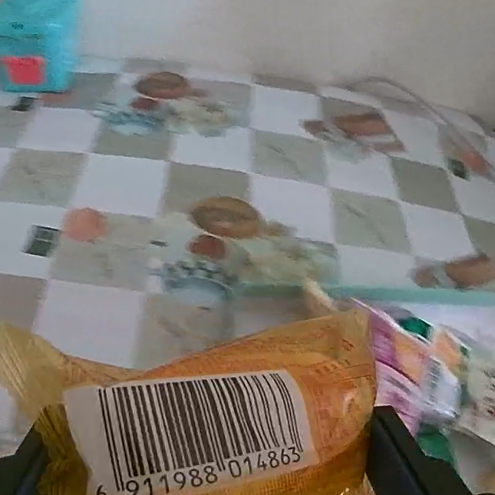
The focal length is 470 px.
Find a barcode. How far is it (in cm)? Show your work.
Pixel: (163, 439)
Endpoints: (182, 378), (197, 489)
Size in pixels = √((197 - 182)² + (489 - 378)²) = 112 px
Physical size ≈ 2.3 cm
Depth = focal length × physical size / size in pixels = 470 × 2.3 / 112 = 9.7 cm
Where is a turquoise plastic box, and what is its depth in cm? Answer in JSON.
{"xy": [31, 27], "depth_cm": 33.5}
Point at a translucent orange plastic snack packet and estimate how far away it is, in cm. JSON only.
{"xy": [240, 442], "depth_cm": 9.2}
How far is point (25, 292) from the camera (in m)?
0.291
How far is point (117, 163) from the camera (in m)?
0.362
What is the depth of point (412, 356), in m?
0.227
